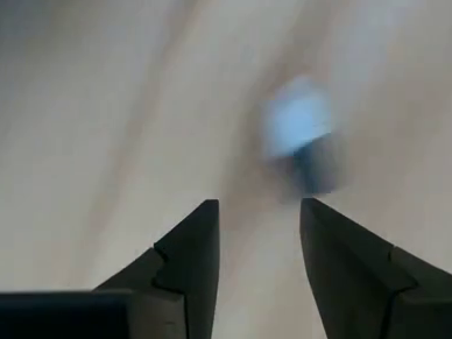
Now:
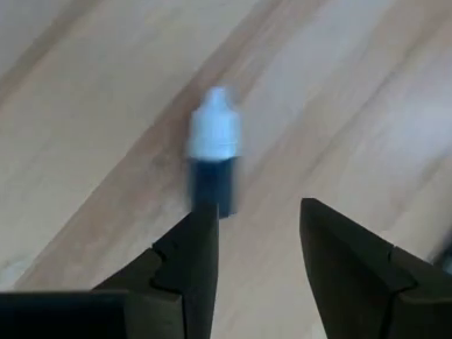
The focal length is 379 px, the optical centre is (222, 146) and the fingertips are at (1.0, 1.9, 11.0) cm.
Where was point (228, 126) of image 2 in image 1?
[309, 110]
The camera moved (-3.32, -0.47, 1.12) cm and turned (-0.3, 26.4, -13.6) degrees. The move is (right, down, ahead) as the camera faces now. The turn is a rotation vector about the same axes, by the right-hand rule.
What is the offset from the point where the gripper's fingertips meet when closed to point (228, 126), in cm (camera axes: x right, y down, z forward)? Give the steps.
Same point in image 1: (309, 110)
Lens distortion: small
With the camera's turn undone = (309, 110) rotated by (0.3, -26.4, 13.6) degrees = (139, 109)
Shift in x = 139 − 228 = -89 px
Pixels from centre = 139 − 222 = -83 px
Depth = (focal length × move right − pixels from centre × move ahead) / shift = (379 × (-3.32) − (-83) × 1.12) / (-89) = (-1258.28 − (-92.96)) / (-89) = -1165.32 / (-89) = 13.1 cm
Right of the camera = (x − centre x) × depth / focal length = (228 − 222) × 13.1 / 379 = 0.2 cm
Down from the camera = (y − centre y) × depth / focal length = (126 − 146) × 13.1 / 379 = -0.7 cm
Offset = (right, down, depth) − fingertips = (0.2, -0.7, 13.1) − (1.0, 1.9, 11.0) = (-0.8, -2.6, 2.1) cm
Between the fingers? no
